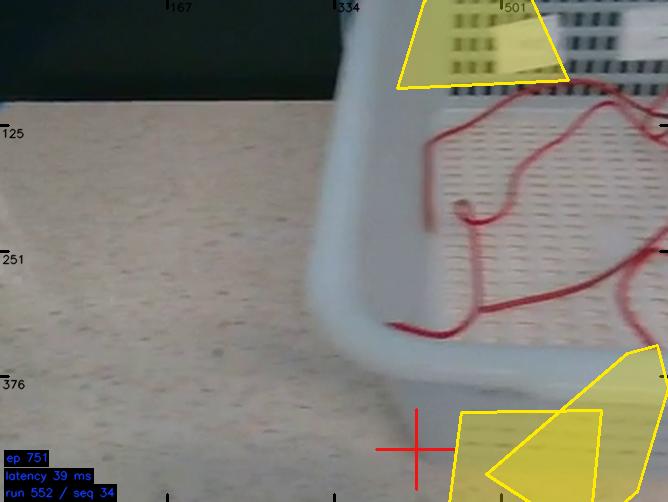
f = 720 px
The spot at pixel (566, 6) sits 444 millimetres from the camera.
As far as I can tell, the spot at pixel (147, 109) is 523 millimetres from the camera.
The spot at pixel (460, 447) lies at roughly 250 millimetres from the camera.
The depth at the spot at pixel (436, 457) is 264 millimetres.
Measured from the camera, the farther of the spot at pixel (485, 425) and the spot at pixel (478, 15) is the spot at pixel (478, 15).
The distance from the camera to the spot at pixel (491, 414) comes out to 220 millimetres.
